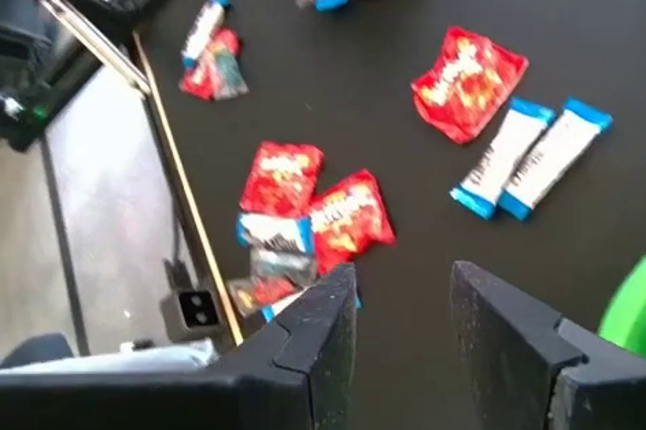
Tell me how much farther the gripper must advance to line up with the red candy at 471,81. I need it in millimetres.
280 mm
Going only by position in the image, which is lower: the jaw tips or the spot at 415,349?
the spot at 415,349
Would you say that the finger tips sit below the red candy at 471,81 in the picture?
yes
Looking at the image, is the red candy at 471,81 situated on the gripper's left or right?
right
